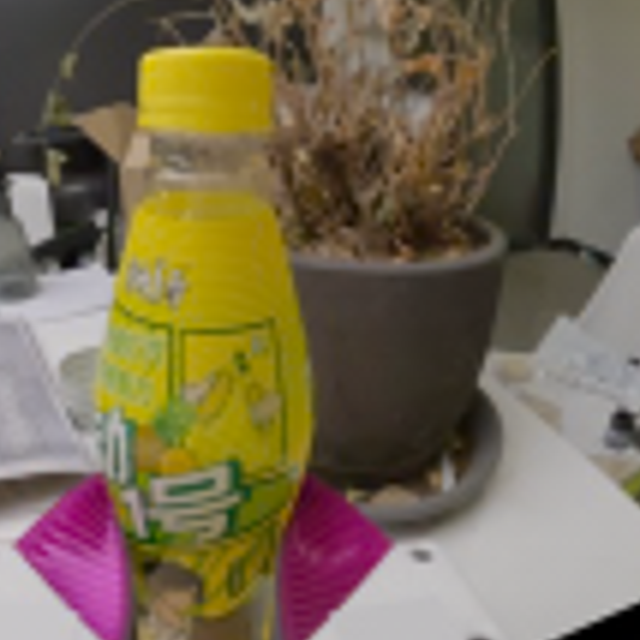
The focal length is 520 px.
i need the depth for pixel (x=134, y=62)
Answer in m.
I'd say 2.026 meters.
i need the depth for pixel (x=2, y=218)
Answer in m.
I'd say 0.673 meters.
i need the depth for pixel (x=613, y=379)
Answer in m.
I'd say 1.086 meters.
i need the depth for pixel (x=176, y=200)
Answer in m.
I'd say 0.093 meters.
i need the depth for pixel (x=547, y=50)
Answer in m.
I'd say 3.233 meters.
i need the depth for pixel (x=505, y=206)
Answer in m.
I'd say 3.517 meters.
